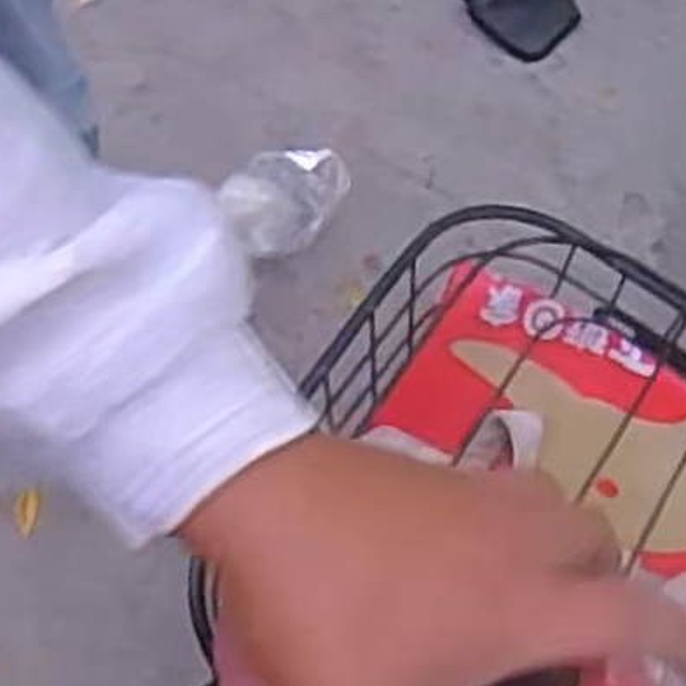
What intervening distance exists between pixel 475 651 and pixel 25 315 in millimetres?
150

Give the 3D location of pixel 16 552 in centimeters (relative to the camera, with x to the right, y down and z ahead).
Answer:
(-33.4, 21.5, 137.3)

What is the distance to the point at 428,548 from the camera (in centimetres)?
36.1

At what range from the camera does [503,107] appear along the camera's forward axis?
168.0cm

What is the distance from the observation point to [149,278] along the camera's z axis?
0.328m

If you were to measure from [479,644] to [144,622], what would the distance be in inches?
41.00

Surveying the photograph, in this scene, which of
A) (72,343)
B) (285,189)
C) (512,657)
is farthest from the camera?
(285,189)

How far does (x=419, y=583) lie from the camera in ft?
1.173

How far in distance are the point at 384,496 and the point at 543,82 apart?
1397 millimetres

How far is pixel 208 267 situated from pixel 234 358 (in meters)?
0.024

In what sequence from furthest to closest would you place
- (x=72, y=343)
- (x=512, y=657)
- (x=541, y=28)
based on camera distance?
(x=541, y=28) → (x=512, y=657) → (x=72, y=343)

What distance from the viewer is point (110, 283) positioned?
1.064 feet

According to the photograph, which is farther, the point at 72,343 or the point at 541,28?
the point at 541,28

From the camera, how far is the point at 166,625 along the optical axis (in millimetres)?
1356

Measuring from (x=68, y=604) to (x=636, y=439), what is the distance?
0.739 meters

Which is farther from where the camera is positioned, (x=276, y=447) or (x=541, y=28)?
(x=541, y=28)

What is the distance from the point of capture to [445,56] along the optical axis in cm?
172.6

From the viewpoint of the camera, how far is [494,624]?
0.363m

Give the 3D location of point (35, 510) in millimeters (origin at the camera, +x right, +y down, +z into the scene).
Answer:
(-315, 173, 1379)

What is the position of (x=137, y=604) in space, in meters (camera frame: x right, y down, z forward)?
(-0.210, 0.268, 1.360)

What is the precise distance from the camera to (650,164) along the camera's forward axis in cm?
165.4

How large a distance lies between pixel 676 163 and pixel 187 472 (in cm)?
142.3
